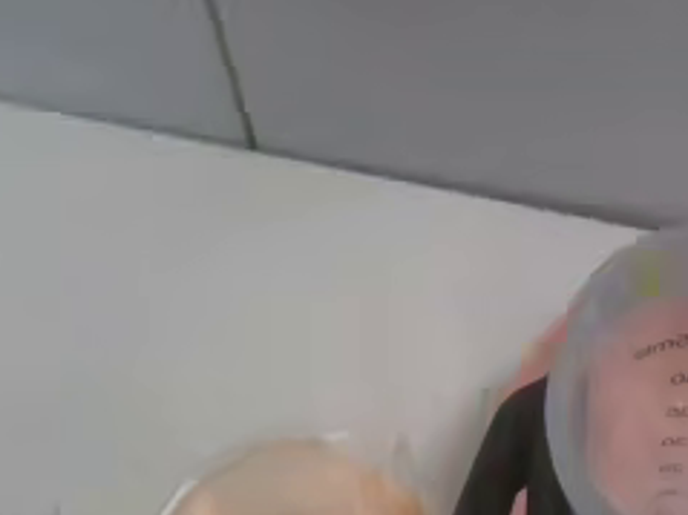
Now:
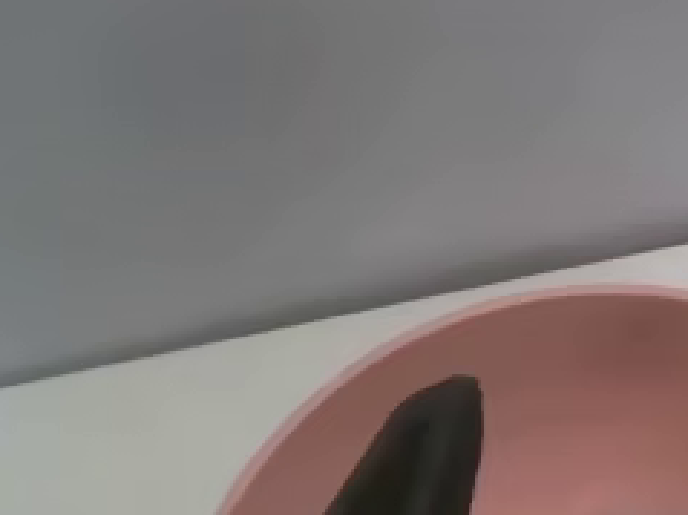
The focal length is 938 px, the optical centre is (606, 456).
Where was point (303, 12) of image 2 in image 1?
[687, 54]
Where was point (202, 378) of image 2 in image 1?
[499, 219]
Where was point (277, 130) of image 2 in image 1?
[631, 103]
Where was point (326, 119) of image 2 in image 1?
[662, 109]
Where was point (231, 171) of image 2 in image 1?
[590, 112]
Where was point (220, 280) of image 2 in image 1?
[540, 165]
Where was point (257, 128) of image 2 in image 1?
[621, 97]
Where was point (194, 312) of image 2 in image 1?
[512, 176]
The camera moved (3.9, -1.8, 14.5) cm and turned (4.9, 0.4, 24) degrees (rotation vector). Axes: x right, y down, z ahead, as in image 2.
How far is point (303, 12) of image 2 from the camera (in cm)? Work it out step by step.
Match in image 1: (687, 54)
Lens distortion: small
Corrected for the turn = (687, 54) rotated by (-4.9, -0.4, -24) degrees = (529, 147)
Shift in x = 529 - 303 = 226 px
Pixels from centre = 529 - 606 = -77 px
Depth = (focal length × move right - pixels from centre × move ahead) / shift = (938 × 3.9 - (-77) × 14.5) / 226 = (3658.2 - (-1116.5)) / 226 = 4774.7 / 226 = 21.1 cm
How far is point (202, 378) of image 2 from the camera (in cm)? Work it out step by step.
Match in image 1: (499, 219)
Lens distortion: small
Corrected for the turn = (499, 219) rotated by (-4.9, -0.4, -24) degrees = (425, 364)
Shift in x = 425 - 202 = 223 px
Pixels from centre = 425 - 606 = -181 px
Depth = (focal length × move right - pixels from centre × move ahead) / shift = (938 × 3.9 - (-181) × 14.5) / 223 = (3658.2 - (-2624.5)) / 223 = 6282.7 / 223 = 28.2 cm
